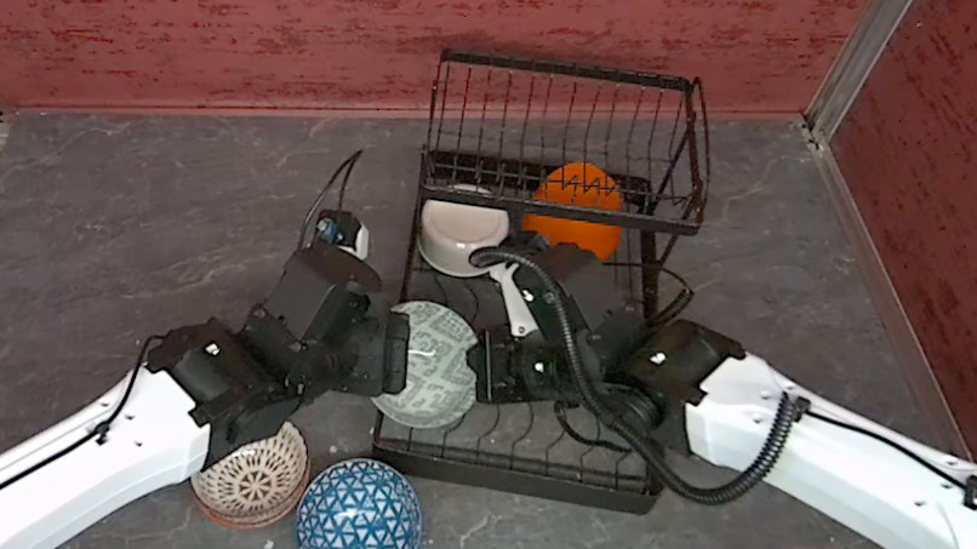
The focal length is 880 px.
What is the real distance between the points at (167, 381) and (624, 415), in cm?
30.7
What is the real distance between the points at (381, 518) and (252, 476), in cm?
13.6
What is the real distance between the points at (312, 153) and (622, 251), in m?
0.429
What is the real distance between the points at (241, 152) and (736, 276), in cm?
65.9
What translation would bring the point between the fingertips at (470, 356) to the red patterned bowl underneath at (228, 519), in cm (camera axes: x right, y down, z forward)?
-22.8, 14.4, -3.2
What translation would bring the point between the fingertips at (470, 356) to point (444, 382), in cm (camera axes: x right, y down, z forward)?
-2.4, 2.8, 1.8
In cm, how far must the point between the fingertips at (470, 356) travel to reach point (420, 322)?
6.0
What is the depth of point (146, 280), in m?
1.056
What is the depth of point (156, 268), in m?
1.073
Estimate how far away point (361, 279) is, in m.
0.615
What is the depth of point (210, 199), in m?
1.143
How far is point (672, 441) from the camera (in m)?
0.589
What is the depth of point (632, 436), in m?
0.580
